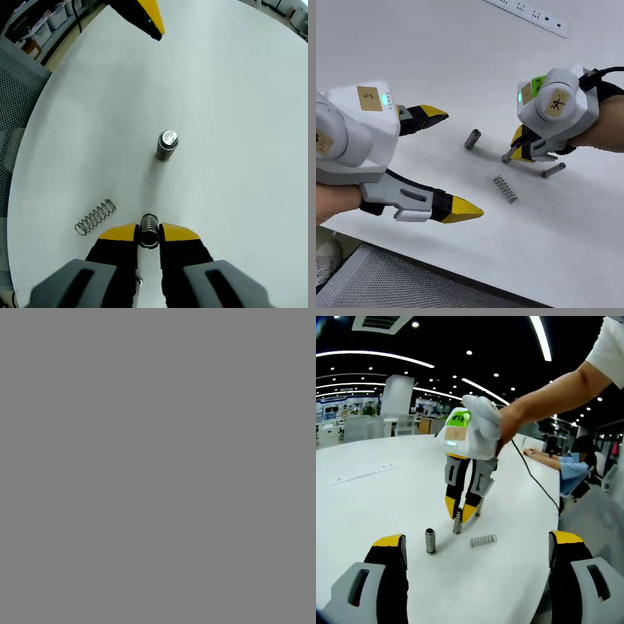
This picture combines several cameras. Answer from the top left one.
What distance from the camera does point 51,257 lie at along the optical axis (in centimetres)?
14.2

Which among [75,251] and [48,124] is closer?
[75,251]

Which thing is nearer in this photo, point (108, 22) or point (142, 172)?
point (142, 172)

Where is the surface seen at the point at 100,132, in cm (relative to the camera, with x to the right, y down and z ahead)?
(-6.3, -2.5, 17.9)

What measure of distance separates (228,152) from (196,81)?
4.19 inches

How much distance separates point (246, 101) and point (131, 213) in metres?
0.215

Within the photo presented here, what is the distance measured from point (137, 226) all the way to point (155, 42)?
0.858ft

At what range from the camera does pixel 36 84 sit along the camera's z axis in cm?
19.5

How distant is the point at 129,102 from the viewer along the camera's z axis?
18.7 centimetres

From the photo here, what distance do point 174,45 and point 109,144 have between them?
18.9cm

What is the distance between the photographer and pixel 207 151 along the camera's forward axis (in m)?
0.176

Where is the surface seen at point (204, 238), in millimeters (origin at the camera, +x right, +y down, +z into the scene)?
(58, 96, 154)

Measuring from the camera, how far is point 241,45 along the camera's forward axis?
8.76 inches

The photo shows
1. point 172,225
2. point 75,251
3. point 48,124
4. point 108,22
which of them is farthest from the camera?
point 108,22

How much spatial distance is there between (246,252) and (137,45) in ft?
1.122

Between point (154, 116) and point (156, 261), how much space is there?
170mm

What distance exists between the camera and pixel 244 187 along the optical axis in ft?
0.548

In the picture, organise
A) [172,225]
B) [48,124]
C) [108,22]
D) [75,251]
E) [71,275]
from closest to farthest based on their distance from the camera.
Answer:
[71,275] < [172,225] < [75,251] < [48,124] < [108,22]

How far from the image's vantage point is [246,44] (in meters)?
0.225

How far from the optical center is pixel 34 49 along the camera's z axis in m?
0.887

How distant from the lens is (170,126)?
0.181 meters

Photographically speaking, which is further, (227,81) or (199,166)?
(227,81)

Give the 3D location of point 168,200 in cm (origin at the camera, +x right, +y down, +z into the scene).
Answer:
(1.6, 5.0, 16.4)
